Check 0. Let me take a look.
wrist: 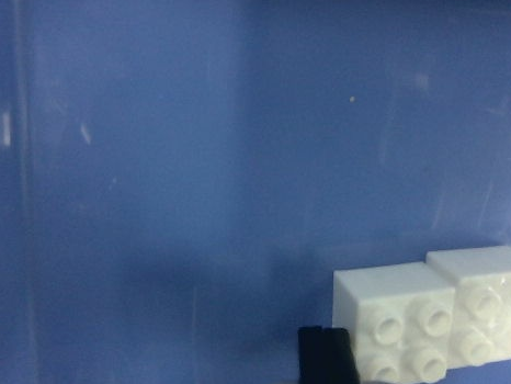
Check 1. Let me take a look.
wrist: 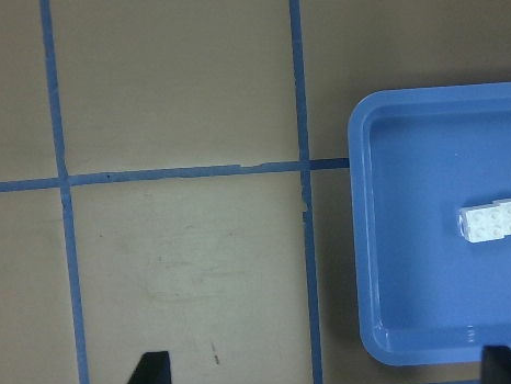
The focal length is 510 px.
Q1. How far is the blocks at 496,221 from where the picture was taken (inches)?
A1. 18.9 inches

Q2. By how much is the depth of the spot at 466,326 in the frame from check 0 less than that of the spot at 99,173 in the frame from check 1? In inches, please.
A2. 14.3 inches

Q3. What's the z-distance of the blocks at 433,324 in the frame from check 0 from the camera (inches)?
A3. 5.9 inches

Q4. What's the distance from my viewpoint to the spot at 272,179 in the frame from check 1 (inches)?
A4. 20.1 inches

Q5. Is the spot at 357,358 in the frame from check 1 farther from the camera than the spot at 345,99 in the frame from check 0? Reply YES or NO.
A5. YES

